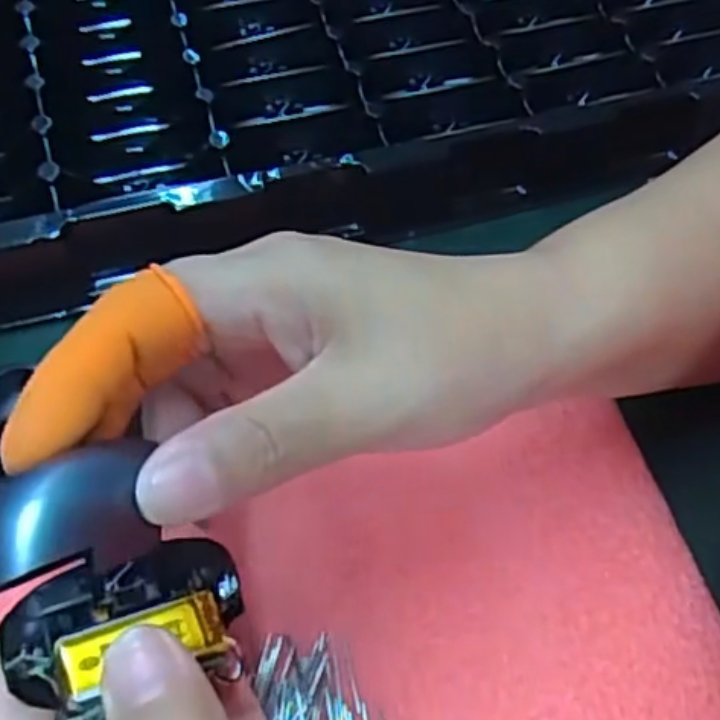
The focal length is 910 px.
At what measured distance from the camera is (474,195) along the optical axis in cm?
41.1

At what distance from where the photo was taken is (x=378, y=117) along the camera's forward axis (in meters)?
0.406

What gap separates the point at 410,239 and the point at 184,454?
0.221m

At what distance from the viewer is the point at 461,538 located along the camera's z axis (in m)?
0.315

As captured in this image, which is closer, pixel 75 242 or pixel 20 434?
pixel 20 434

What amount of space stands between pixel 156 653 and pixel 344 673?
104 mm

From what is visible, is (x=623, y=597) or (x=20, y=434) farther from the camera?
(x=623, y=597)

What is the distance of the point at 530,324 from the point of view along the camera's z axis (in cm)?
24.2

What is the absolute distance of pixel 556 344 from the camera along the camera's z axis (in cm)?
24.6

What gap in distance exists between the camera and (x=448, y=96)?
0.412 meters

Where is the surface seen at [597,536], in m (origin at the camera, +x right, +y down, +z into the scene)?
(0.082, 0.060, 0.314)

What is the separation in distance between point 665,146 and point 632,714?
25.9 cm

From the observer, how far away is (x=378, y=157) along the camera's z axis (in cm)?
38.1

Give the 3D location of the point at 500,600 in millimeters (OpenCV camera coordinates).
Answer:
(46, 78, 302)

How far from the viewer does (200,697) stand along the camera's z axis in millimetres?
196

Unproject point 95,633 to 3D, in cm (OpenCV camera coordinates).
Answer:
(-5.7, 5.9, 20.8)

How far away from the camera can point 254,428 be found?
21.6cm

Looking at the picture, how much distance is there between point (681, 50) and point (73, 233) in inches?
11.85

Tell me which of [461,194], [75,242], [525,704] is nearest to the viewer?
[525,704]

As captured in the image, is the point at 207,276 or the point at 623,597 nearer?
the point at 207,276

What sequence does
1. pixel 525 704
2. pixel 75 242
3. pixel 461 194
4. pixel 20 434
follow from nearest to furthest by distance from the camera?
pixel 20 434 → pixel 525 704 → pixel 75 242 → pixel 461 194

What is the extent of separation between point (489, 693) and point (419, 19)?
1.063 ft

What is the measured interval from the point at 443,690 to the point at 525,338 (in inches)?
4.60
